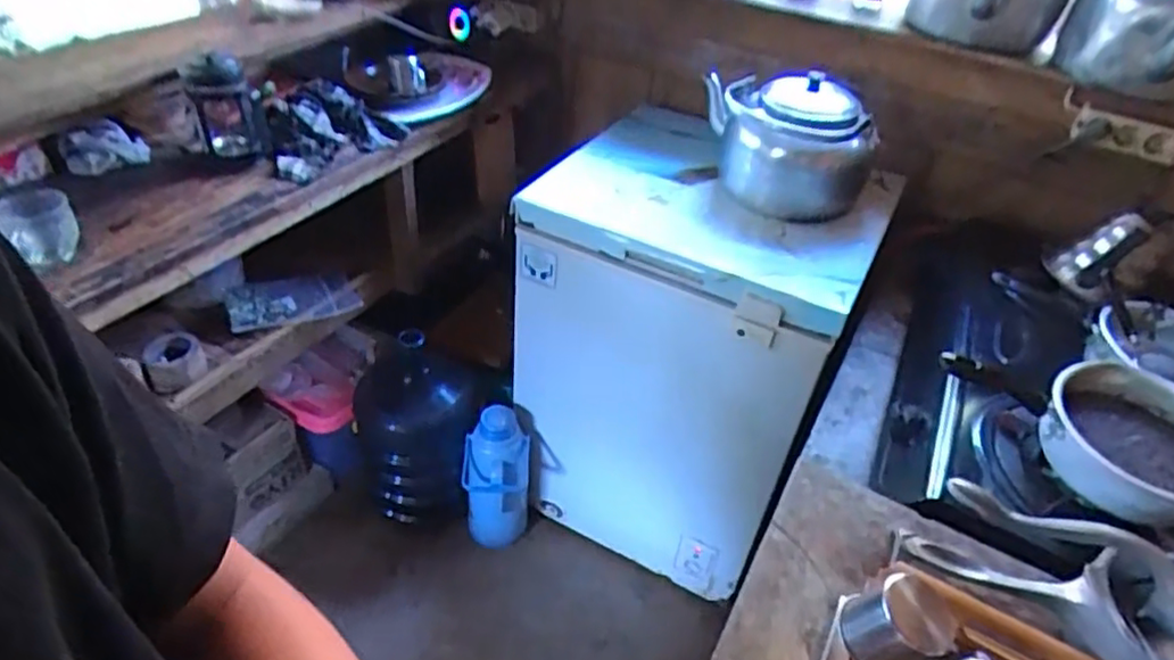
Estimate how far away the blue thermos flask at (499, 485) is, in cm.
158.5
